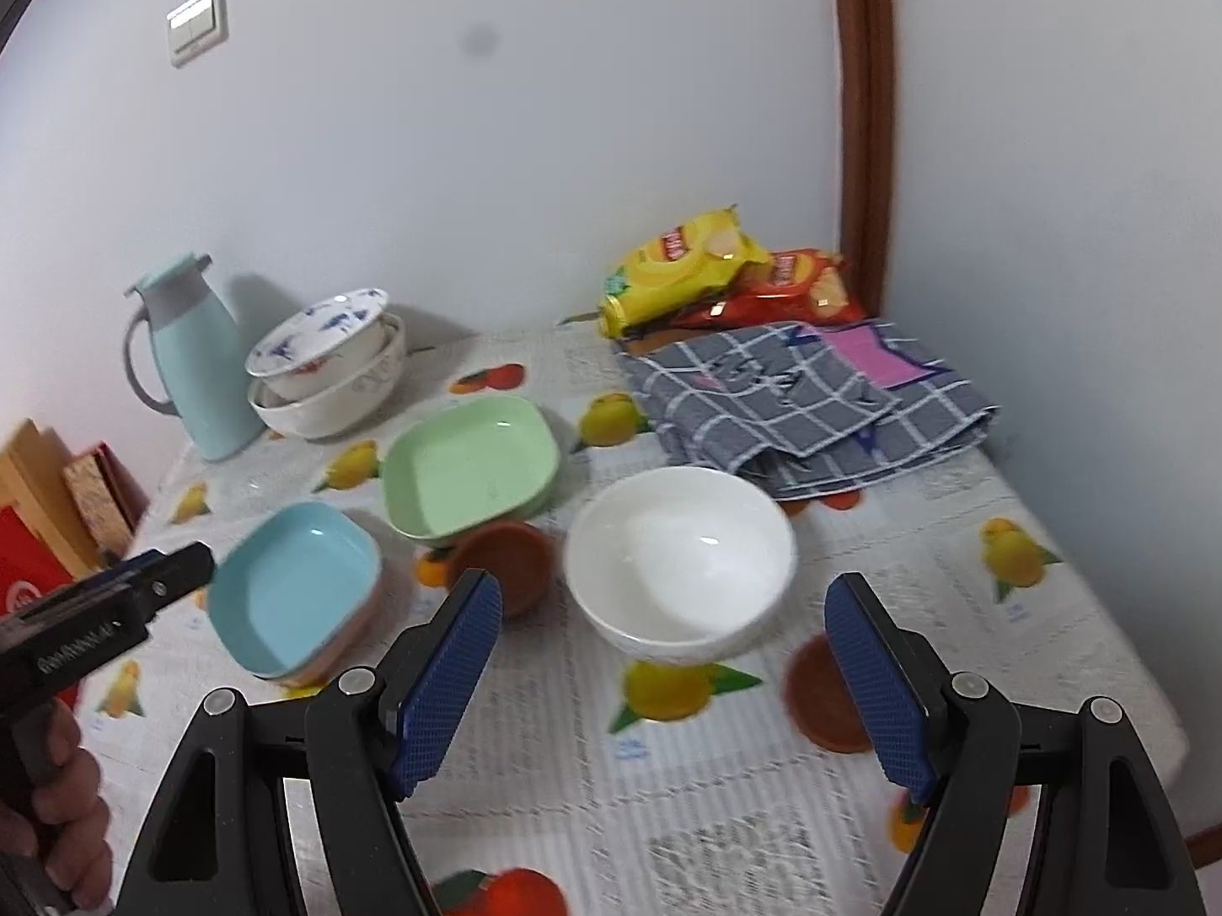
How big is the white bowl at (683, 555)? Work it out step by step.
Real size ≈ 12.2 cm
Edge pixels: (561, 565), (797, 565)
Size in pixels = 797 − 561 = 236 px
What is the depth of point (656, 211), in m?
0.588
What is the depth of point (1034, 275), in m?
0.390
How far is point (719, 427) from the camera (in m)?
0.341
